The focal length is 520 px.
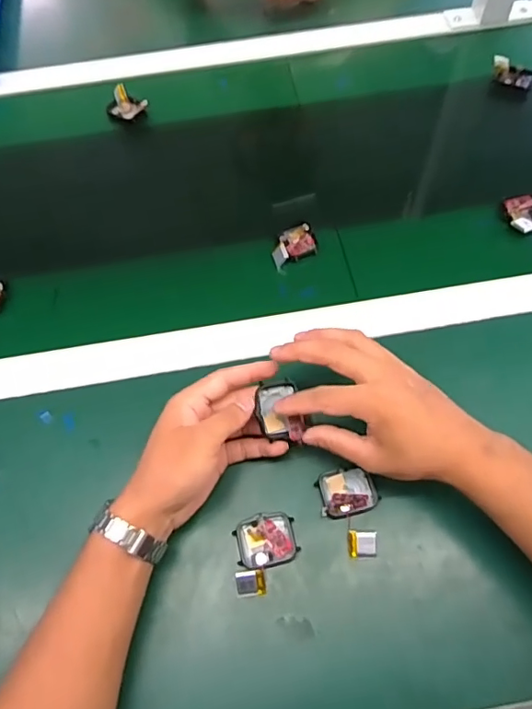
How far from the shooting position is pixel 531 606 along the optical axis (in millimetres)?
377

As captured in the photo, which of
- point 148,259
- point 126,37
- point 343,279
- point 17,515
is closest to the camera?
point 17,515

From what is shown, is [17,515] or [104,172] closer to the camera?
[17,515]

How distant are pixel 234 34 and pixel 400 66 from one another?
10.35 inches

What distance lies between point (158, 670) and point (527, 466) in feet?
0.98

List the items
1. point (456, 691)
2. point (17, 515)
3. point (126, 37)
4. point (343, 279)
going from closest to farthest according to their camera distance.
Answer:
1. point (456, 691)
2. point (17, 515)
3. point (343, 279)
4. point (126, 37)

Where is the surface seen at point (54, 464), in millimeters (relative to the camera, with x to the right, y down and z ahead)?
(-182, 95, 446)

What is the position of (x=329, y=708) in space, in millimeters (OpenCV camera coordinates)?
(44, 249, 365)

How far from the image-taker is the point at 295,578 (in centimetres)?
39.8

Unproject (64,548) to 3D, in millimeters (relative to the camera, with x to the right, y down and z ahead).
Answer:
(-164, 158, 424)

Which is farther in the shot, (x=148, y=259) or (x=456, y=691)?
(x=148, y=259)

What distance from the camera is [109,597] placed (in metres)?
0.35

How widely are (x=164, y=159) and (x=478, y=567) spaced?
53.7 centimetres

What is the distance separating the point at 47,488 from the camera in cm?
43.7

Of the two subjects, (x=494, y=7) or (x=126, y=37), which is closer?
(x=494, y=7)

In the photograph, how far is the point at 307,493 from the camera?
42.2 cm

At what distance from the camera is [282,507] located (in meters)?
0.42

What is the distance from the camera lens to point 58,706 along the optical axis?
1.028 ft

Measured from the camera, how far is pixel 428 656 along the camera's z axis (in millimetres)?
374

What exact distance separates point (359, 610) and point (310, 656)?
1.87 inches

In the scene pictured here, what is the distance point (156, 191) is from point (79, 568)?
1.397ft

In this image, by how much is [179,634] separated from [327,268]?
0.35 metres

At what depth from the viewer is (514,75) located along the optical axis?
625 mm
